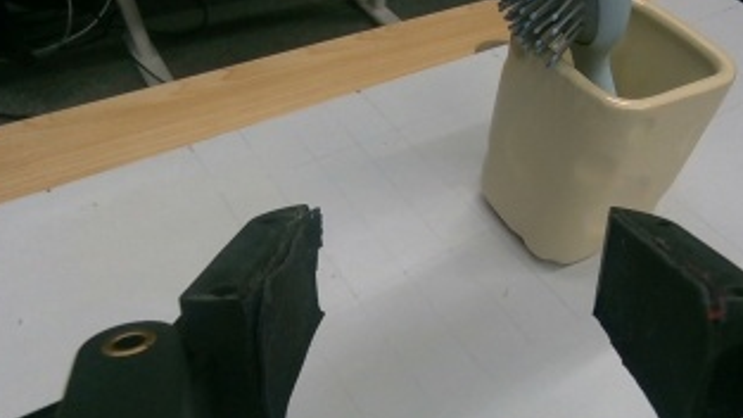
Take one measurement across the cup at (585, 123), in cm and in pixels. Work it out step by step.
Physical span ~ 10.0 cm
Edges: (503, 69), (671, 181)
Span in the image = sqrt((671 - 503)**2 + (181 - 69)**2) = 202 px
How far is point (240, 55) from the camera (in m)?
1.530
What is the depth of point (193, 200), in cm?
29.3
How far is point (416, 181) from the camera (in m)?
0.319
